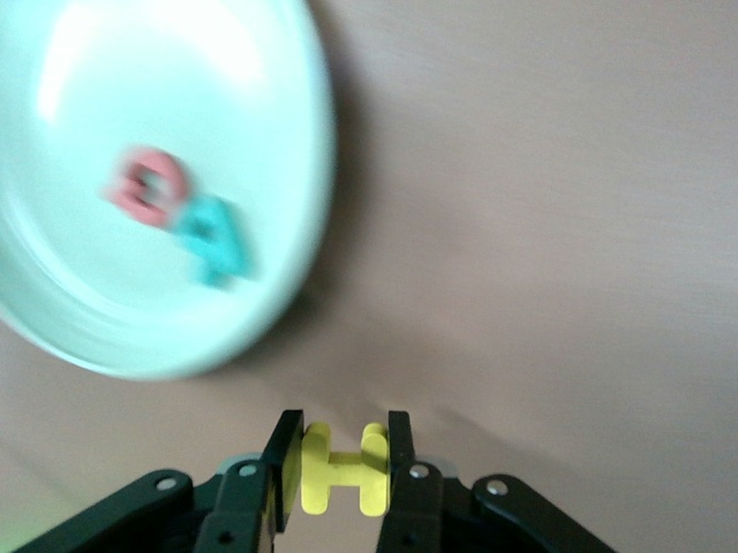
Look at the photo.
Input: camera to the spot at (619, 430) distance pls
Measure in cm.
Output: 16.5 centimetres
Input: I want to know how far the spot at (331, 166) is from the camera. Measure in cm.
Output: 17.4 centimetres
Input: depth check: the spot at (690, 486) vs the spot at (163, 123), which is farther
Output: the spot at (163, 123)
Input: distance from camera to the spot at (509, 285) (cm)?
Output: 16.6 centimetres
